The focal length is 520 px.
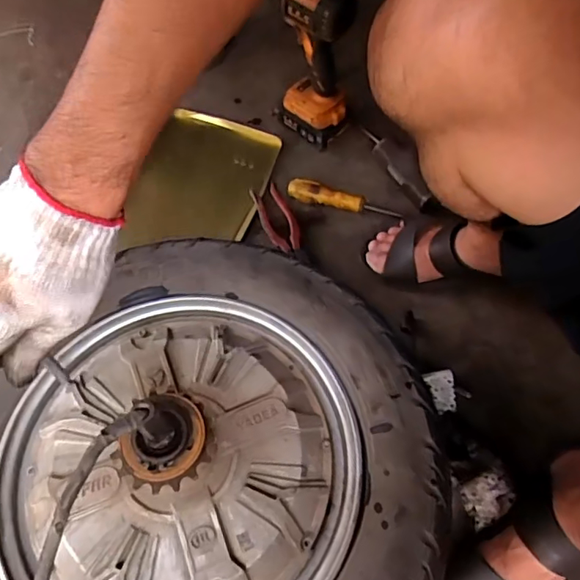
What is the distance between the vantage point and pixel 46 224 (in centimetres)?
28.0

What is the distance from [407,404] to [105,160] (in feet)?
0.905

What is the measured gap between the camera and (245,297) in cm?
45.2

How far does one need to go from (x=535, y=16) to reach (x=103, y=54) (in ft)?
0.682

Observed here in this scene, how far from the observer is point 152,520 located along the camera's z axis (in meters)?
0.360

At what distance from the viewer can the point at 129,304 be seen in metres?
0.449

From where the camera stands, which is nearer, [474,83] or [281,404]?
[474,83]

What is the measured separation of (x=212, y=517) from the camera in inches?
14.16

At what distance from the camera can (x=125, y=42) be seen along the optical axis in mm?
264

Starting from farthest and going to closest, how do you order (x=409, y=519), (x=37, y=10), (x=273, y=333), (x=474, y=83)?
(x=37, y=10) → (x=273, y=333) → (x=409, y=519) → (x=474, y=83)

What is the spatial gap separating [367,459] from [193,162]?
0.582 metres

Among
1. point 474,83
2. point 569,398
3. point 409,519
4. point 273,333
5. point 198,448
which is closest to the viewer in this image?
point 474,83

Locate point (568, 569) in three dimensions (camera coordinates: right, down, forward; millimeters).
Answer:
(257, 257, 491)

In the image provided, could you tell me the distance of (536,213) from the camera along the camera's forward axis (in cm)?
31.8

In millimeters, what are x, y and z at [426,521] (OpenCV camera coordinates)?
(94, 160, 366)

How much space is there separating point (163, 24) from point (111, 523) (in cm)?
31.5

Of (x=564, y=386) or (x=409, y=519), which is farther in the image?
(x=564, y=386)

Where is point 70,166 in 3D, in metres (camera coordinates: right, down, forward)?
(-0.116, -0.066, 0.274)

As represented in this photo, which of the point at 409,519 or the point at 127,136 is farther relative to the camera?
the point at 409,519

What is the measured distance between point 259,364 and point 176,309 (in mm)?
97

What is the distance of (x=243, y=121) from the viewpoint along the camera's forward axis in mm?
884

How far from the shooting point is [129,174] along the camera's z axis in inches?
11.19

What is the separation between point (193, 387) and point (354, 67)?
818 mm
